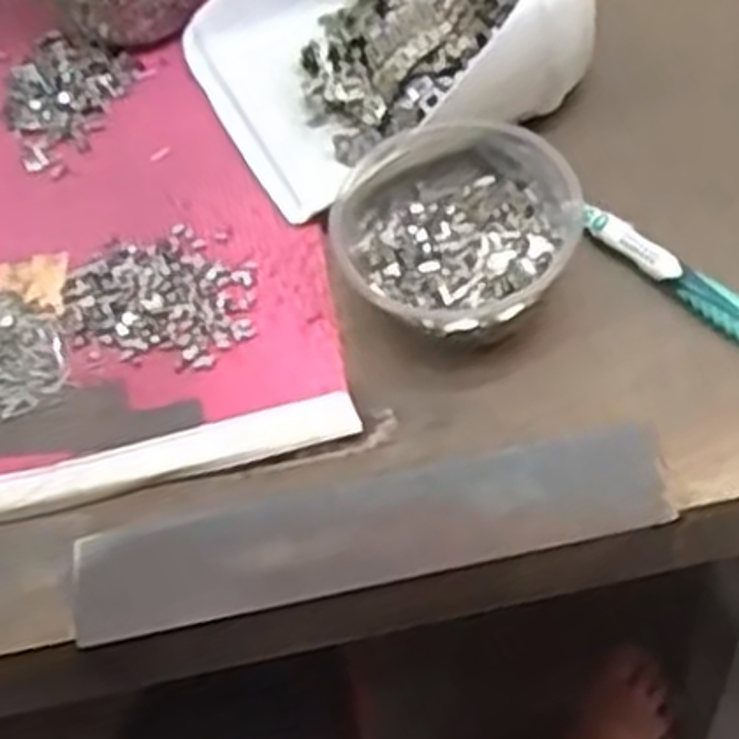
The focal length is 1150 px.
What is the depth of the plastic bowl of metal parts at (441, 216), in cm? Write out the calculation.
Edges: (327, 229), (583, 229)
Real size ≈ 11.5 cm
Size in pixels = 583 - 327 = 256 px
Distance = focal length * real size / size in pixels = 1150 * 11.5 / 256 = 51.7 cm
